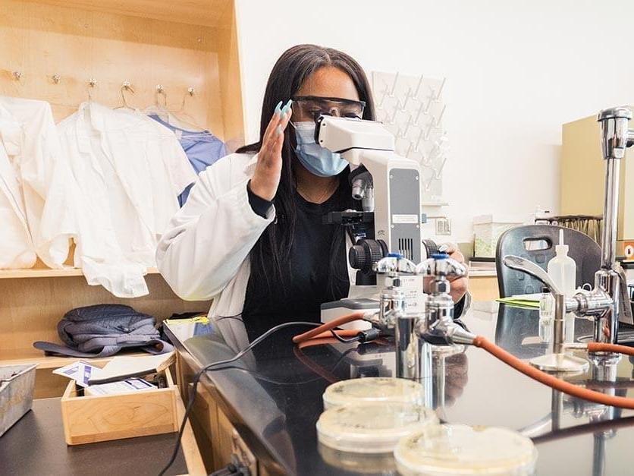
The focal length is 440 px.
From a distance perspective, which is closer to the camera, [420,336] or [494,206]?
[420,336]

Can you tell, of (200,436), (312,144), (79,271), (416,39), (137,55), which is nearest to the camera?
(200,436)

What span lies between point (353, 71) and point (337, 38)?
4.83 feet

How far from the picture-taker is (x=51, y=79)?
173 cm

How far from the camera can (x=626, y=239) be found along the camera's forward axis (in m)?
2.45

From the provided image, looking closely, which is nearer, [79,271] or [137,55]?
[79,271]

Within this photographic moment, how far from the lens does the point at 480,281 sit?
2.14 meters

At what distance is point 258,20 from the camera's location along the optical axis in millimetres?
2178

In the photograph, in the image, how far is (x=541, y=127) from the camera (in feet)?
9.21

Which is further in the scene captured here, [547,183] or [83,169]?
[547,183]

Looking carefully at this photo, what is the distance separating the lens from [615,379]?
460mm

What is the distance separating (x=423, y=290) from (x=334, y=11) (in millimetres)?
2232

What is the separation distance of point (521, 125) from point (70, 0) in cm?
247

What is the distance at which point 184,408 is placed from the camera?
76cm

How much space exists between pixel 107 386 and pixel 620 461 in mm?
740

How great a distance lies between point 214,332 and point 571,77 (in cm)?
309

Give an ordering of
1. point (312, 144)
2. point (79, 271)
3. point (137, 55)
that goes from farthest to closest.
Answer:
point (137, 55)
point (79, 271)
point (312, 144)

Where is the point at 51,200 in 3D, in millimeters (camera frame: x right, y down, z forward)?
(-890, -127, 1483)

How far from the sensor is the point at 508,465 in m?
0.25

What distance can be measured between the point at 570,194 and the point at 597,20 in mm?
1254

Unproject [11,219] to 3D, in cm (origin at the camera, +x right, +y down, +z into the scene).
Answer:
(-103, -6, 149)

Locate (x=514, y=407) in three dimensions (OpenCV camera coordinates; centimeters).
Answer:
(17, 15, 39)

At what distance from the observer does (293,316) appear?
2.95 feet
